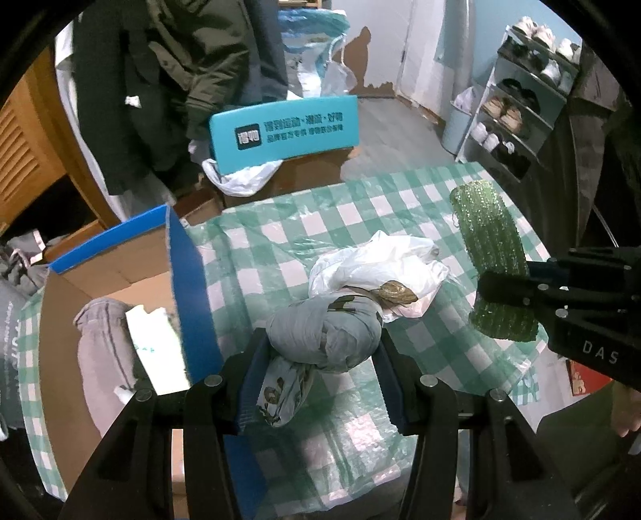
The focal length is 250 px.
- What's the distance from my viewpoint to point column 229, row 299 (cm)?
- 27.7 centimetres
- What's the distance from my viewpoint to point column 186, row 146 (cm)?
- 48.0 centimetres
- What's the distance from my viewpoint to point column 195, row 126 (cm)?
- 38.1 centimetres
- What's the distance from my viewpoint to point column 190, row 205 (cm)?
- 65.8 centimetres
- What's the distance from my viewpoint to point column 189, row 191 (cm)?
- 72.7 centimetres
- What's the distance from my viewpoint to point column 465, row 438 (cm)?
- 19.6 centimetres
